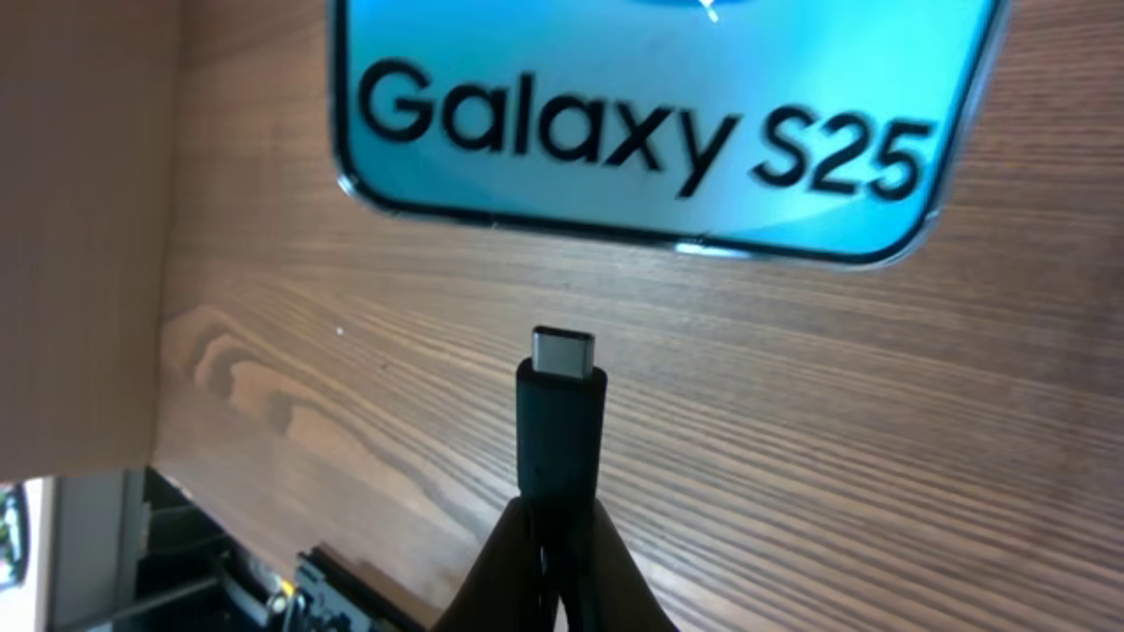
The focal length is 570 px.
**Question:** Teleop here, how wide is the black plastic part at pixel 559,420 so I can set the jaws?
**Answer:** 12 millimetres

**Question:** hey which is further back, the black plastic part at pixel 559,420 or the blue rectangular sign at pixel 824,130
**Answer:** The black plastic part

